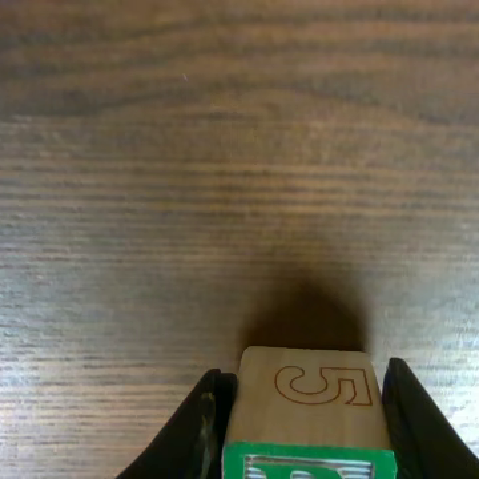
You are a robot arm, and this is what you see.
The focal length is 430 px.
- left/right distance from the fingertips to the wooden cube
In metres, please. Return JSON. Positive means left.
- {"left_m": -0.003}
